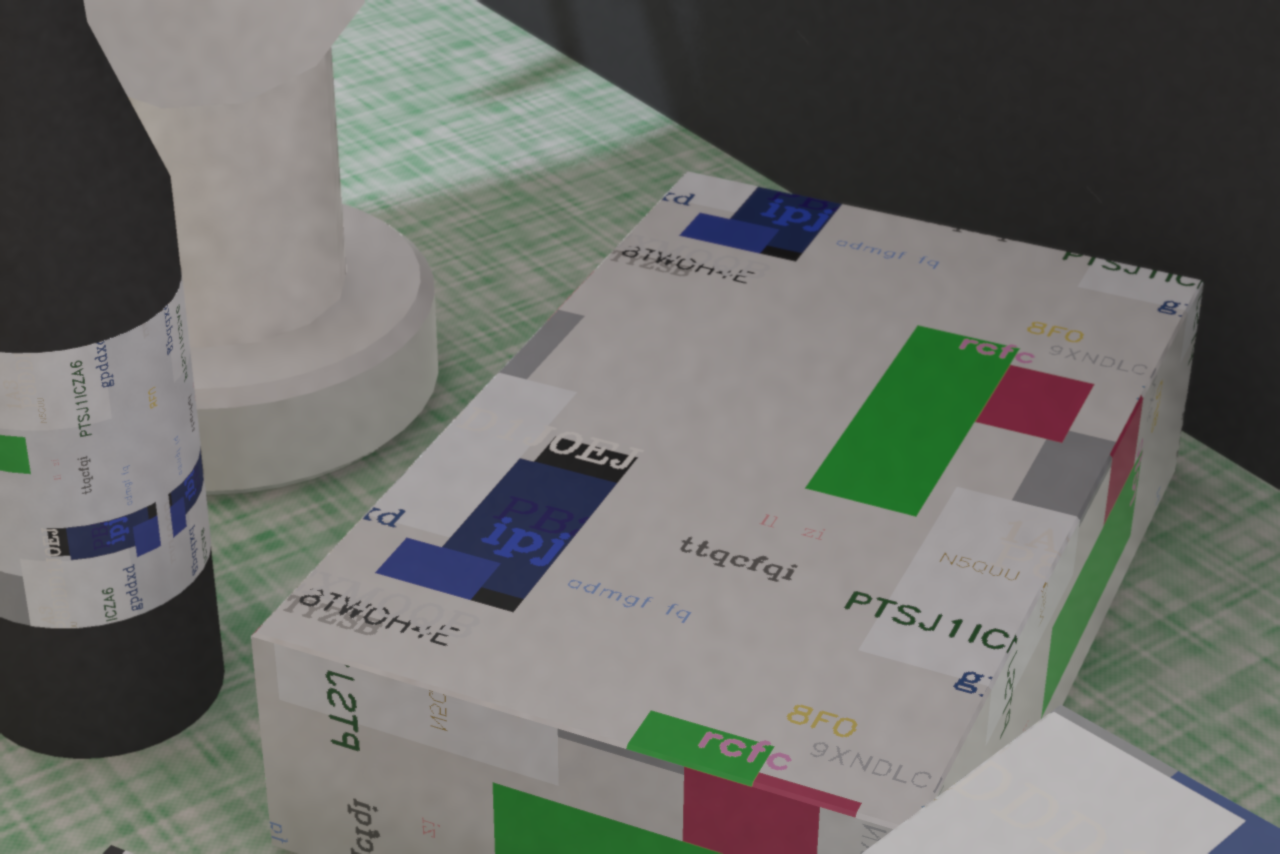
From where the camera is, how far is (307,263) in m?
0.696

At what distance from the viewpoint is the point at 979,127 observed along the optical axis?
0.756m

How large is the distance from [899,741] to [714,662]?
0.149ft

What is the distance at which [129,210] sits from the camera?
0.537m

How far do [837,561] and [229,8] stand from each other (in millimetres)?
209

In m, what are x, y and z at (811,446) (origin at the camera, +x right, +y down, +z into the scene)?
(0.042, 0.005, 0.605)

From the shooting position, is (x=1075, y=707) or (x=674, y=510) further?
(x=1075, y=707)

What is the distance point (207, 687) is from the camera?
0.615m

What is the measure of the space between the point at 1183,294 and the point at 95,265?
0.965ft

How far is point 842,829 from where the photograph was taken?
499 millimetres

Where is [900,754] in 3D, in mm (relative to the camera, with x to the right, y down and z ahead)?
(53, 67, 511)

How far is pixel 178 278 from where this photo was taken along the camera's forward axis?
0.563 m

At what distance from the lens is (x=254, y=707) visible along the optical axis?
0.619m

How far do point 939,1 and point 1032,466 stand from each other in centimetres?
20.7

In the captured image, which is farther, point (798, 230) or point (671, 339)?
point (798, 230)

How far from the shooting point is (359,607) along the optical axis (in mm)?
551

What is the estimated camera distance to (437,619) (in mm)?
547

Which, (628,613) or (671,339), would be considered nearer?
(628,613)

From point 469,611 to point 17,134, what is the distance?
0.461 feet

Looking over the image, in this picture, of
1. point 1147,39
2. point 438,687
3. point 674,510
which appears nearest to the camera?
point 438,687

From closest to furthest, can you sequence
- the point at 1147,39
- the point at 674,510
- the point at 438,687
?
the point at 438,687
the point at 674,510
the point at 1147,39

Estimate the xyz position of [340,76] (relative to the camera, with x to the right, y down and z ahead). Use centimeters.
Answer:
(-11.1, -12.9, 92.2)

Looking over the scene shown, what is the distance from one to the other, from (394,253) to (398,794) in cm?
23.3
